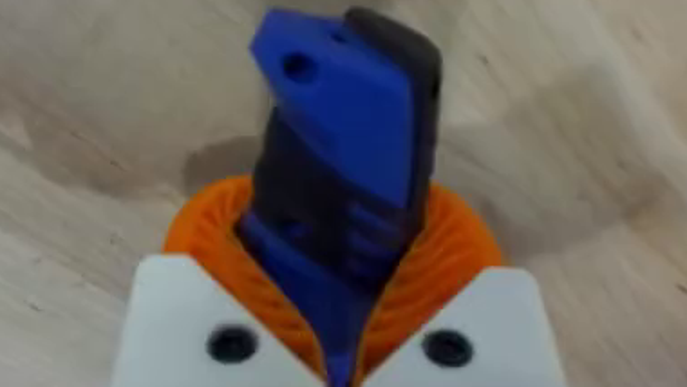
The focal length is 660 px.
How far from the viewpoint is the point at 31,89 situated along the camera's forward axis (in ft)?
0.657

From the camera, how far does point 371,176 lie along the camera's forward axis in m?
0.170

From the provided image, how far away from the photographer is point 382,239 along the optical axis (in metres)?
0.174

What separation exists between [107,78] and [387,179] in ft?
0.317

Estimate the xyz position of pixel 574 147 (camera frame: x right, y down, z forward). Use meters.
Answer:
(0.086, -0.017, 0.251)

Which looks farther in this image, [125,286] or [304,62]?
[125,286]

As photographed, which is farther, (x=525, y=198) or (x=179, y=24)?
(x=525, y=198)

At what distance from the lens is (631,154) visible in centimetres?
25.9

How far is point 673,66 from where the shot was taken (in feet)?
0.787

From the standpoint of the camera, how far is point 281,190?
0.572 feet

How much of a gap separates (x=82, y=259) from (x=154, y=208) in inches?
1.33

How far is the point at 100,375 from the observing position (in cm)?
26.5

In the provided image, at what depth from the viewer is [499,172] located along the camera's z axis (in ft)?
0.824

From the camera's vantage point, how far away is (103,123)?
21.1 cm

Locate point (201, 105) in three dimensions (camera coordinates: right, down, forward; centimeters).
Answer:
(-4.6, -2.9, 21.4)

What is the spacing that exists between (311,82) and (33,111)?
9.7 centimetres

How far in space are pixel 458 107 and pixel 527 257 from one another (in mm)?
80

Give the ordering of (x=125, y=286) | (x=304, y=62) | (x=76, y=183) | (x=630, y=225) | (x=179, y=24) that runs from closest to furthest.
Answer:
(x=304, y=62)
(x=179, y=24)
(x=76, y=183)
(x=125, y=286)
(x=630, y=225)

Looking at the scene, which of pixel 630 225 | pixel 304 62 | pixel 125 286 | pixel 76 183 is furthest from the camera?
pixel 630 225

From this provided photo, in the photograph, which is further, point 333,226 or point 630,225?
point 630,225

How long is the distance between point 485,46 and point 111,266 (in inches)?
6.05

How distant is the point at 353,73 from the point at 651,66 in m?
0.132

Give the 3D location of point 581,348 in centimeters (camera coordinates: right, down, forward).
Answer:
(11.0, 7.2, 31.4)
